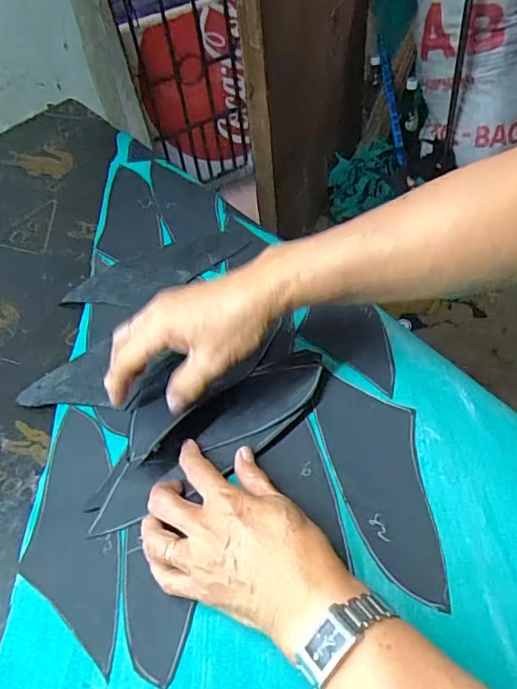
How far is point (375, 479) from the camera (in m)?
0.382
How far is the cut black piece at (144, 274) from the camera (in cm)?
53.3
